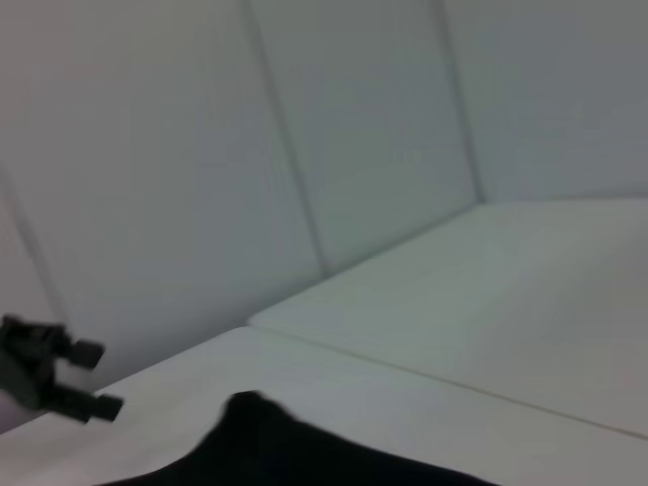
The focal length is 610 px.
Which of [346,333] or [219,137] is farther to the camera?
[219,137]

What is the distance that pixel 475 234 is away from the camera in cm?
102.4

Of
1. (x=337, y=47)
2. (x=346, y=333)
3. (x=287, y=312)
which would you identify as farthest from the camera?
(x=337, y=47)

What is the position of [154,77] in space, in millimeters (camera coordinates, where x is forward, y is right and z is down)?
(842, -239, -228)

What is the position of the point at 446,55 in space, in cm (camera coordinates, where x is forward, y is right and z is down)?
(113.0, 21.3, -34.7)

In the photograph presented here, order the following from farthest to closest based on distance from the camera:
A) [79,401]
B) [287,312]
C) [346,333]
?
[287,312] > [346,333] > [79,401]

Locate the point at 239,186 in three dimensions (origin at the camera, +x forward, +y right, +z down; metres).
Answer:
(0.918, -0.135, -0.086)

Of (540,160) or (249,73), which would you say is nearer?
(249,73)

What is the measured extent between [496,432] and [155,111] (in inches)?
24.18

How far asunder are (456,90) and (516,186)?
212mm

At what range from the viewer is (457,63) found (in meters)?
1.135

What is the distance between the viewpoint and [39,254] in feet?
2.568

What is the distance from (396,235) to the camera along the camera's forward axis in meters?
1.092

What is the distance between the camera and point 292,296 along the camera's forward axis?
0.976 m

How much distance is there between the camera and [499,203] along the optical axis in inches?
46.56

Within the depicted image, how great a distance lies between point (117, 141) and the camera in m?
0.822

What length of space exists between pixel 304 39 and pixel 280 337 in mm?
474

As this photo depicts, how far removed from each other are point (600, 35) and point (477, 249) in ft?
1.230

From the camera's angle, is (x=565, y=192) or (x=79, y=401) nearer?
(x=79, y=401)

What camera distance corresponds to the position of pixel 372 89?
104.1cm

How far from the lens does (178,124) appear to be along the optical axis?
0.863 meters

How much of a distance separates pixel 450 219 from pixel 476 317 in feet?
1.590

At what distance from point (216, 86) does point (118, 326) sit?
36.4cm
